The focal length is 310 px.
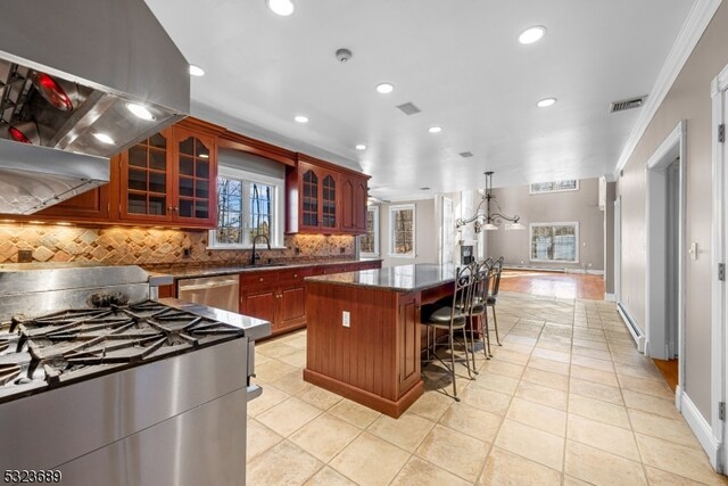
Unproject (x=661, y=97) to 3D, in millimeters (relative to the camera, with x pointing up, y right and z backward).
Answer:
(1312, 2681, -2766)

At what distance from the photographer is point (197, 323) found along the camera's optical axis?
1097mm

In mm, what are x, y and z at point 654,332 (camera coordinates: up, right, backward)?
(-944, 3052, -3223)

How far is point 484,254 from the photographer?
44.7 feet

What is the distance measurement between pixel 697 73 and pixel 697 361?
1.87 metres

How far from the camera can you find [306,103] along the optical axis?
320cm

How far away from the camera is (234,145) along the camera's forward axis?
3713 mm

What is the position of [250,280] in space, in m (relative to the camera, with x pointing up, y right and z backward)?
(-0.43, -1.30, -3.54)

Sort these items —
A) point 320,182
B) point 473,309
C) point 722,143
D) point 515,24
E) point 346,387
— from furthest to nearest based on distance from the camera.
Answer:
point 320,182 → point 473,309 → point 346,387 → point 515,24 → point 722,143

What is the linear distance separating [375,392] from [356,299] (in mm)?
690

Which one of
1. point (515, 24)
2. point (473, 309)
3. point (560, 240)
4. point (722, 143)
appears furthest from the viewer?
point (560, 240)

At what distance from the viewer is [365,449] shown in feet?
6.03

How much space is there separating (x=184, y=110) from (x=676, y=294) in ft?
14.8

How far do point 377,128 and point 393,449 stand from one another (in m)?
3.39

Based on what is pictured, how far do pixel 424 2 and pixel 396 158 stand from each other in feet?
11.6

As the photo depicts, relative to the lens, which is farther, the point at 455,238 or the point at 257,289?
the point at 455,238

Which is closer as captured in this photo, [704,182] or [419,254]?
[704,182]

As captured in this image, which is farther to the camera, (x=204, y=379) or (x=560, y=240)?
(x=560, y=240)

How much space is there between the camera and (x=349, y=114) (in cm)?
348

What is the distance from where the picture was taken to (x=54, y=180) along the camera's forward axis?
105cm

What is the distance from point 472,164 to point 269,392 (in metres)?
5.00

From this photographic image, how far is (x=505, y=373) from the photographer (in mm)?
2867

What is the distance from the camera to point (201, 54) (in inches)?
92.1
